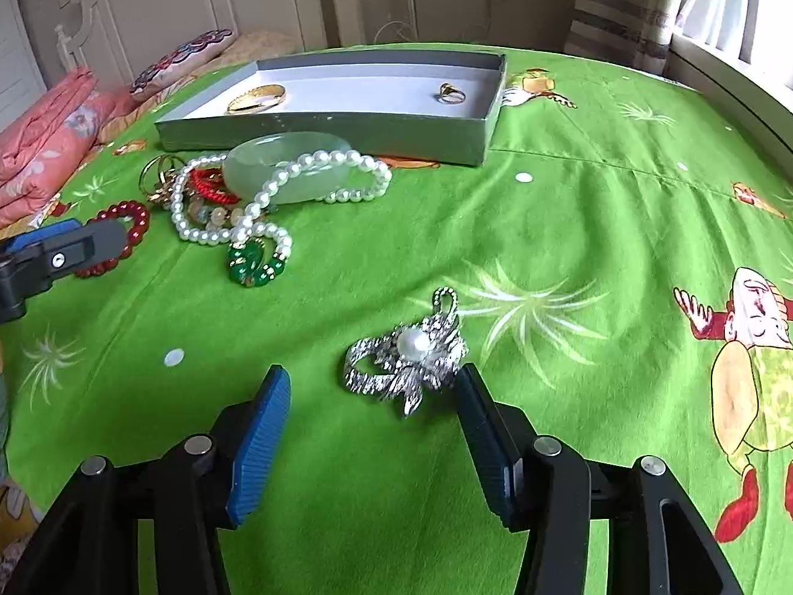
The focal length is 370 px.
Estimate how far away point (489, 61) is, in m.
0.30
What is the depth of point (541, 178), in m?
0.20
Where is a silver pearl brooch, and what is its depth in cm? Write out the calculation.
Location: (421, 353)
Edges: (359, 393), (459, 329)
Apparent size = sqrt((459 - 359)^2 + (393 - 329)^2) = 119 px
Physical size ≈ 4.4 cm
Distance = focal length * physical size / apparent size = 370 * 4.4 / 119 = 13.7 cm
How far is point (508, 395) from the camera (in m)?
0.12
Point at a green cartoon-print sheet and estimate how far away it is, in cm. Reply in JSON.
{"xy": [626, 256], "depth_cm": 15.1}
